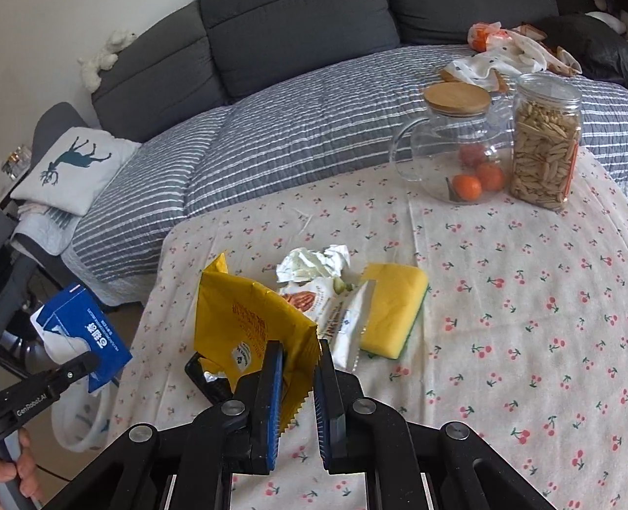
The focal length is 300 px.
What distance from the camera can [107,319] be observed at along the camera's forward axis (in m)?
0.256

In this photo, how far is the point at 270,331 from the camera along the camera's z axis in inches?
5.16

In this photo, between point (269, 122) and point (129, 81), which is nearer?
point (269, 122)

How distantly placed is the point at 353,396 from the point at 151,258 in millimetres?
692

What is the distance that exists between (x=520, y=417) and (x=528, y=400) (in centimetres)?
1.5

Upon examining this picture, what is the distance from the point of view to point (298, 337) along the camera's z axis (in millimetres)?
114

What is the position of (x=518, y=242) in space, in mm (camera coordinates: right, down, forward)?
(228, -17, 282)

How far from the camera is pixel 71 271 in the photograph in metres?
0.735

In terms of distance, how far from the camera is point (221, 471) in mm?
51

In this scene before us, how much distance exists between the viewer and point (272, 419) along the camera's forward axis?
0.072 metres

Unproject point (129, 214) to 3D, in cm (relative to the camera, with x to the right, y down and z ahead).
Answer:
(-41.9, -10.0, 59.6)

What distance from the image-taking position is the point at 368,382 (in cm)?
25.3

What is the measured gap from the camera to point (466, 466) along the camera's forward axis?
0.050m

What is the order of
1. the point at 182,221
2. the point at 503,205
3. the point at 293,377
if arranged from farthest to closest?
the point at 182,221
the point at 503,205
the point at 293,377

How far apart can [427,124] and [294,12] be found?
0.691m

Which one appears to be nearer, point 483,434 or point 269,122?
point 483,434

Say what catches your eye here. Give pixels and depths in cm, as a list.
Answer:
- yellow snack bag (246, 319): 14.5 cm
- white snack wrapper (335, 314): 26.5 cm
- yellow sponge (391, 307): 25.8 cm
- crumpled tissue (315, 264): 29.3 cm
